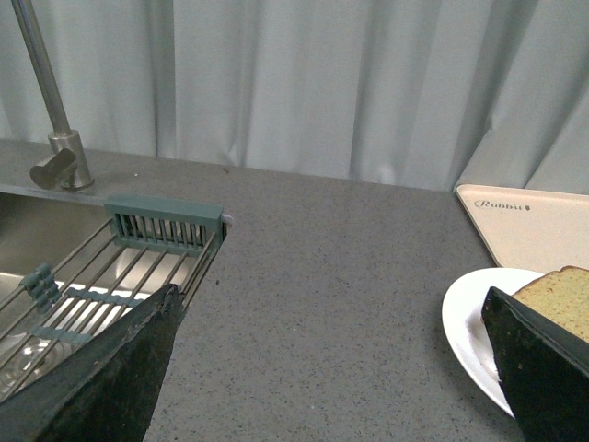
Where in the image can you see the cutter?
I'd need a view that shows the cutter, and this one doesn't.

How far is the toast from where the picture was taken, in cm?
37.0 centimetres

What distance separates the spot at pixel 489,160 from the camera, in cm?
65.9 centimetres

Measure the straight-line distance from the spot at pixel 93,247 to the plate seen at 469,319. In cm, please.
53.0 centimetres

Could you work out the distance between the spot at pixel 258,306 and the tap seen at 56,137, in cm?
43.5 centimetres

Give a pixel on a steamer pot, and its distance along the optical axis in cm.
I'd need a view that shows the steamer pot, and this one doesn't.

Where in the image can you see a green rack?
161,220

